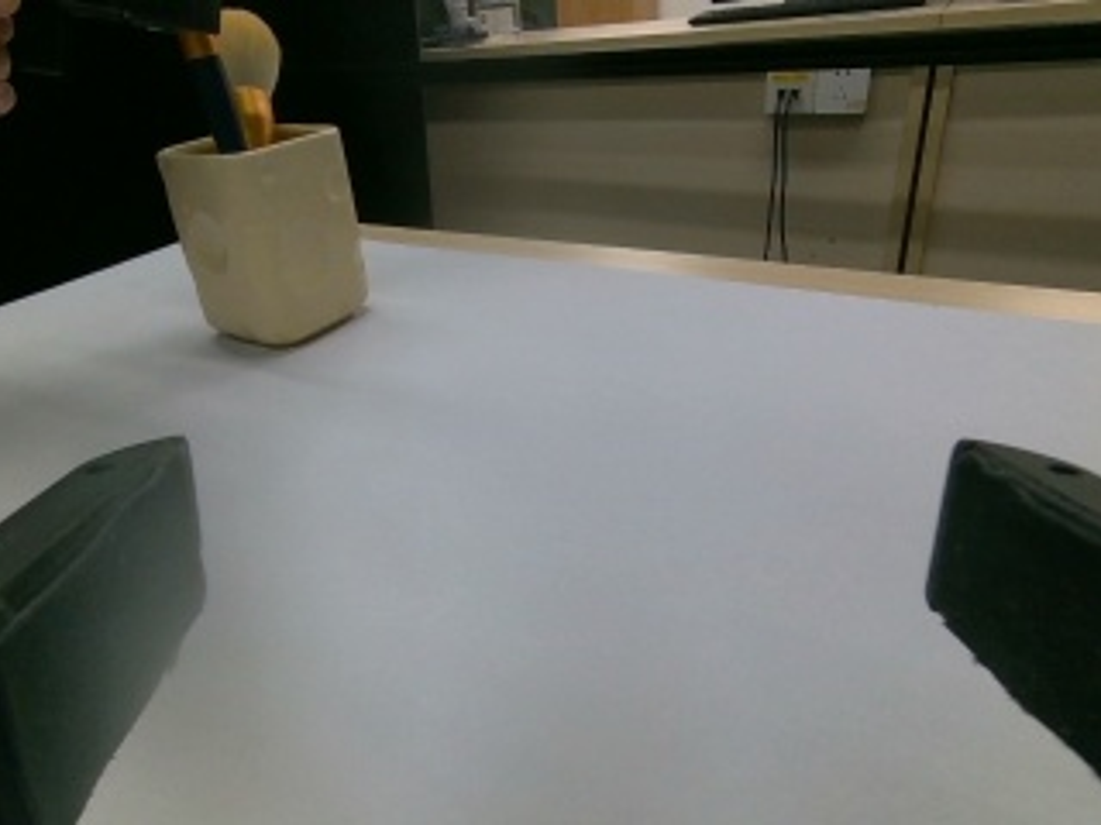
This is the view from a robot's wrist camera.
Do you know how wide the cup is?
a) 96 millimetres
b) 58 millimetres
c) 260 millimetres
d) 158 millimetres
a
